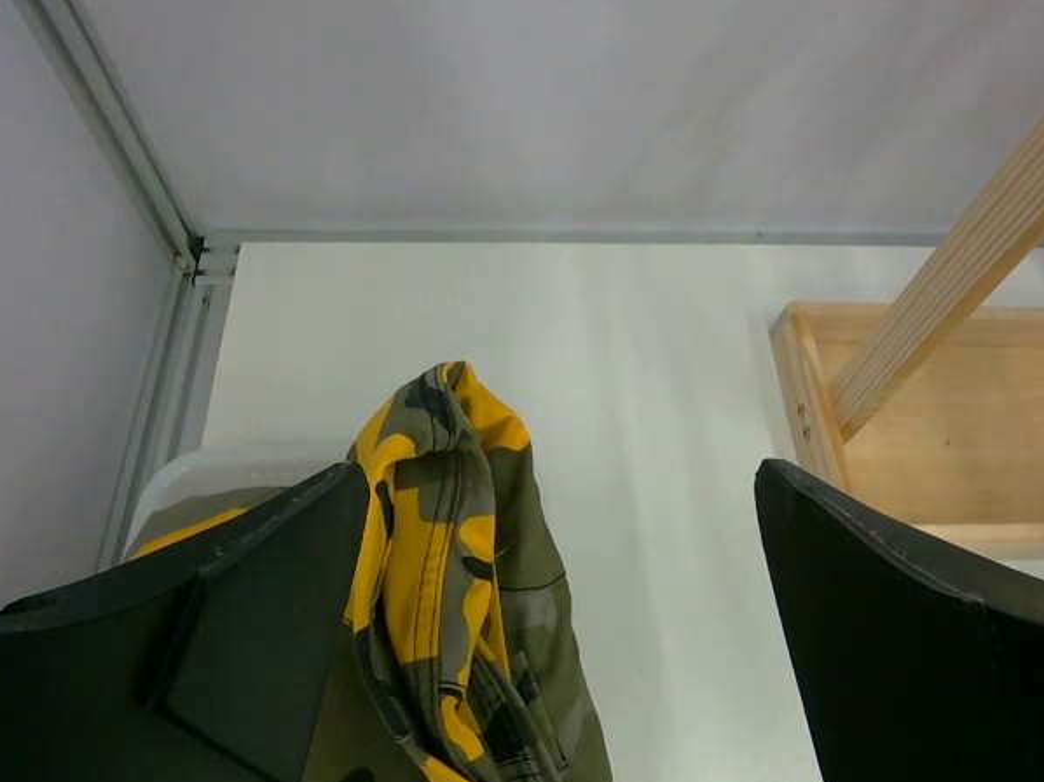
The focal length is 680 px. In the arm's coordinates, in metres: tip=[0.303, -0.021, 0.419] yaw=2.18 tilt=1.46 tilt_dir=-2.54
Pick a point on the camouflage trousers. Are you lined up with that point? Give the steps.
Camouflage trousers: pixel (458, 695)
Going straight down, the gripper lands at: (521, 667)
Gap right in the picture: about -0.025 m
Gap up in the picture: about -0.022 m
Picture right, in the arm's axes = (cos(yaw), sin(yaw)) = (cos(2.18), sin(2.18)) = (-0.572, 0.820)
Picture up, in the arm's axes = (-sin(yaw), cos(yaw)) = (-0.820, -0.572)
Move = gap right * picture right + gap up * picture up = -0.025 * (-0.572, 0.820) + (-0.022) * (-0.820, -0.572) = (0.032, -0.008) m
Goal = tip + move = (0.303, -0.021) + (0.032, -0.008) = (0.335, -0.029) m
Length of the move = sqrt(0.032^2 + (-0.008)^2) = 0.033 m
Lined up (within 0.02 m)? 0.033 >= 0.02, so no
